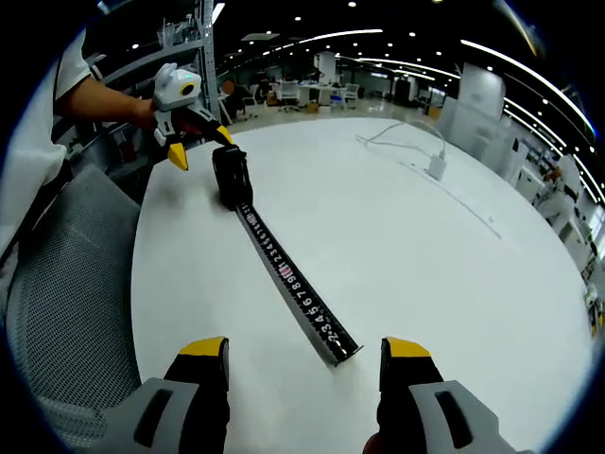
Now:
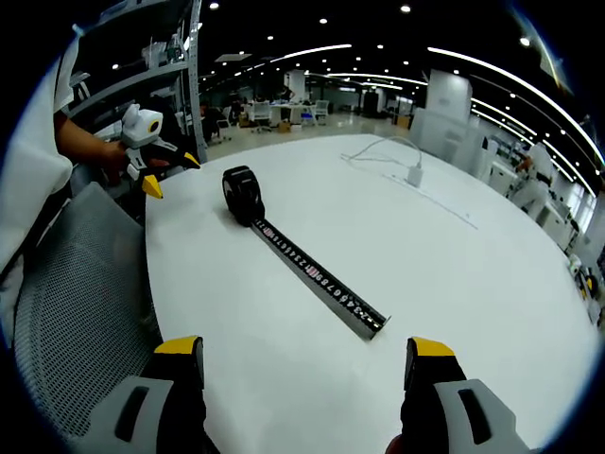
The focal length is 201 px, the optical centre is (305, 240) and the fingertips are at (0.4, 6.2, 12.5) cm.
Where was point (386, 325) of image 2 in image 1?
[356, 354]
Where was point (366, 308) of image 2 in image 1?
[337, 328]
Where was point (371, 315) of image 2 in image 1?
[341, 338]
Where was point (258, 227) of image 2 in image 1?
[242, 212]
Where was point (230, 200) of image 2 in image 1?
[220, 180]
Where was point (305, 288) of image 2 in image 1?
[276, 290]
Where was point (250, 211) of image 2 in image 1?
[238, 193]
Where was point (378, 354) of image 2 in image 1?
[340, 384]
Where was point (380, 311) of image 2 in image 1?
[352, 337]
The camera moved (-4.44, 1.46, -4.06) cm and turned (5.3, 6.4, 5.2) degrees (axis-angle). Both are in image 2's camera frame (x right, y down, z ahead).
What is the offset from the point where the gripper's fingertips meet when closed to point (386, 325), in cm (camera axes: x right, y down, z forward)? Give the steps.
Same point in image 1: (356, 354)
Lens distortion: noticeable, but triangulation still works here
Corrected for the turn = (356, 354) rotated by (-5.3, -6.4, -5.2) degrees = (346, 372)
Parallax in y = 372 - 325 = 47 px
Pixels from centre = 372 - 240 = 132 px
Depth = (focal length * move down - pixels from centre * move ahead) / parallax = (201 * 1.46 - 132 * (-4.06)) / 47 = (293.46 - (-535.92)) / 47 = 829.38 / 47 = 17.6 cm
Right of the camera ≈ 8.1 cm
Down from the camera ≈ 8.5 cm
From the fingertips = (right, down, depth) - fingertips = (8.1, 8.5, 17.6) - (0.4, 6.2, 12.5) = (7.7, 2.3, 5.1) cm
Between the fingers? no
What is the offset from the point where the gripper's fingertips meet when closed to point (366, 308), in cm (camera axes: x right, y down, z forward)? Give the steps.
Same point in image 1: (337, 328)
Lens distortion: small
Corrected for the turn = (337, 328) rotated by (-5.3, -6.4, -5.2) degrees = (324, 347)
Parallax in x = 324 - 366 = -42 px
Pixels from centre = 324 - 305 = 19 px
Depth = (focal length * move right - pixels from centre * move ahead) / parallax = (201 * (-4.44) - 19 * (-4.06)) / (-42) = (-892.44 - (-77.14)) / (-42) = -815.3 / (-42) = 19.4 cm
Right of the camera ≈ 6.4 cm
Down from the camera ≈ 7.1 cm
From the fingertips = (right, down, depth) - fingertips = (6.4, 7.1, 19.4) - (0.4, 6.2, 12.5) = (6.0, 0.9, 6.9) cm
Between the fingers? no
